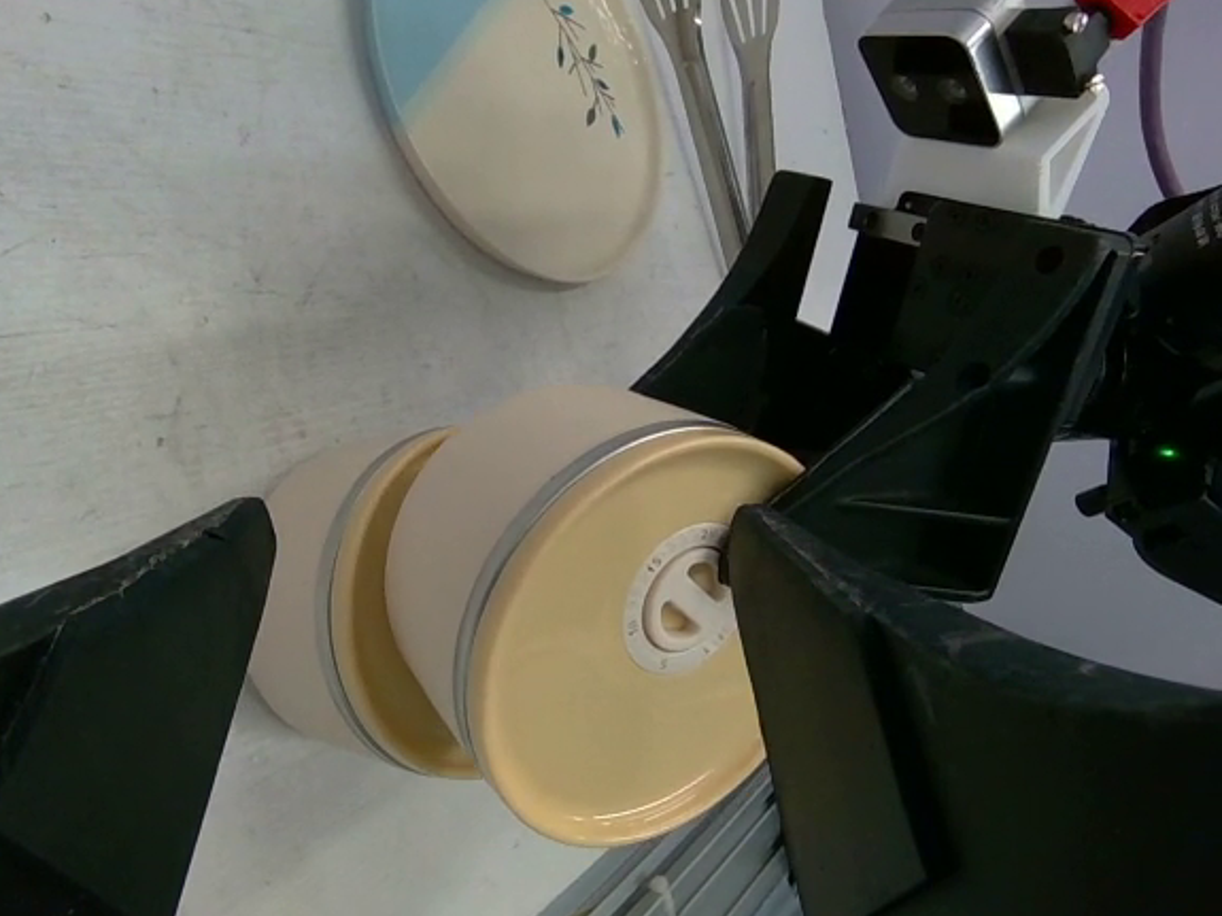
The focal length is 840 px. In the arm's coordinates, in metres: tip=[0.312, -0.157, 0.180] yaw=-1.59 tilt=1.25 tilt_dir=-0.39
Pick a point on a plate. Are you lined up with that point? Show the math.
Plate: pixel (511, 66)
Going straight down, the gripper lands at: (116, 551)
Offset right in the image ≈ 0.156 m
Offset up in the image ≈ 0.242 m
Image right, in the arm's axes = (cos(yaw), sin(yaw)) = (cos(-1.59), sin(-1.59)) = (-0.019, -1.000)
Image up, in the arm's axes = (-sin(yaw), cos(yaw)) = (1.000, -0.019)
Move = offset right × image right + offset up × image up = 0.156 × (-0.019, -1.000) + 0.242 × (1.000, -0.019) = (0.239, -0.161) m
New position = tip + move = (0.312, -0.157) + (0.239, -0.161) = (0.551, -0.318) m
Length of the move = √(0.239² + (-0.161)²) = 0.288 m
Lined up (within 0.02 m)? 0.288 ≥ 0.02, so no
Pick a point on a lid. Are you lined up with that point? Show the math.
Lid: pixel (611, 700)
Going straight down, the gripper lands at: (116, 551)
Offset right in the image ≈ 0.067 m
Offset up in the image ≈ -0.038 m
Image right, in the arm's axes = (cos(yaw), sin(yaw)) = (cos(-1.59), sin(-1.59)) = (-0.019, -1.000)
Image up, in the arm's axes = (-sin(yaw), cos(yaw)) = (1.000, -0.019)
Move = offset right × image right + offset up × image up = 0.067 × (-0.019, -1.000) + (-0.038) × (1.000, -0.019) = (-0.039, -0.066) m
New position = tip + move = (0.312, -0.157) + (-0.039, -0.066) = (0.273, -0.223) m
Length of the move = √((-0.039)² + (-0.066)²) = 0.077 m
Lined up (within 0.02 m)? 0.077 ≥ 0.02, so no
